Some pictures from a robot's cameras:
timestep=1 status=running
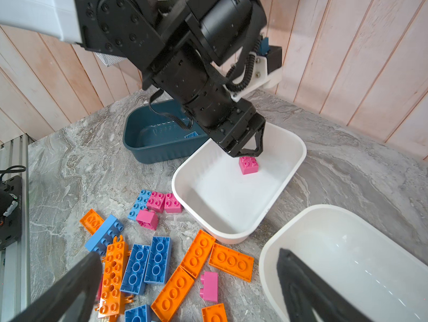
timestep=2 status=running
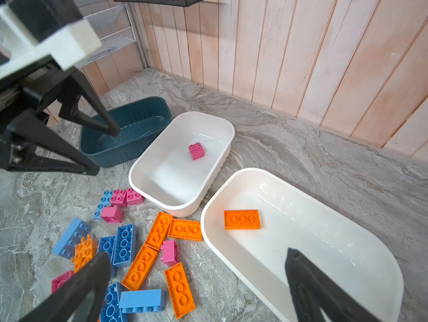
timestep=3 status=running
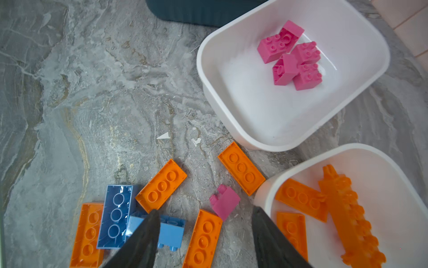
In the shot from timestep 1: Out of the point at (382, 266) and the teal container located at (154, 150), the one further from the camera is the teal container located at (154, 150).
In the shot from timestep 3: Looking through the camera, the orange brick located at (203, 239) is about 7.3 in away.
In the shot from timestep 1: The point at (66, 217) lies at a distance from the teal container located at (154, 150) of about 9.2 in.
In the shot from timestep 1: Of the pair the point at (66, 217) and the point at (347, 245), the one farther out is the point at (66, 217).
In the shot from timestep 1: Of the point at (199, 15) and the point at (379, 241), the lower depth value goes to the point at (199, 15).
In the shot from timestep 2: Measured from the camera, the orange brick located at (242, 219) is 13.6 in away.
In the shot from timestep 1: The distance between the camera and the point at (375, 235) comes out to 10.3 in.
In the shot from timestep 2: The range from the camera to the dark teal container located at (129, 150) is 17.1 in.
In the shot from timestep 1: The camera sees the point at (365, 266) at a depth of 11.4 in.
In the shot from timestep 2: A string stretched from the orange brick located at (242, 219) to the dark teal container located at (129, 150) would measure 12.1 in.
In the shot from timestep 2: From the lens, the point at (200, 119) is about 18.5 in away.
